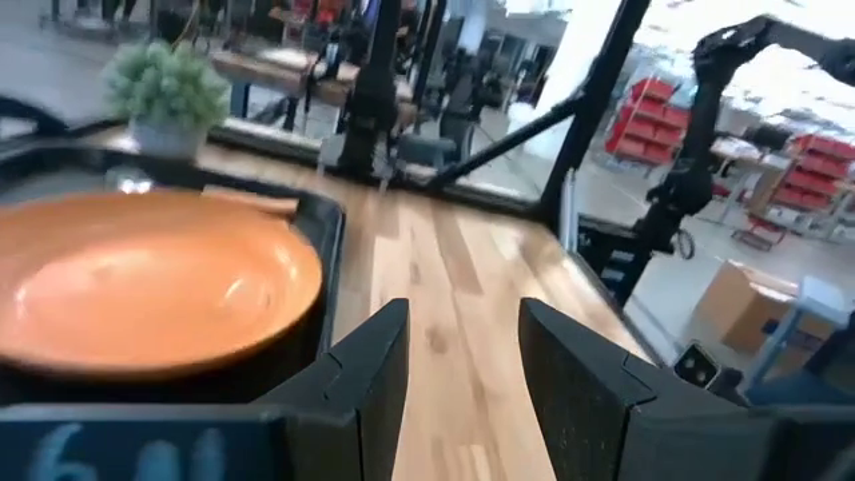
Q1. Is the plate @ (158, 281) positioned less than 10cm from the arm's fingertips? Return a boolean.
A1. False

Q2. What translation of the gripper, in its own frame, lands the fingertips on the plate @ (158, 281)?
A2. Left 24.2cm / down 9.9cm / forward 23.5cm

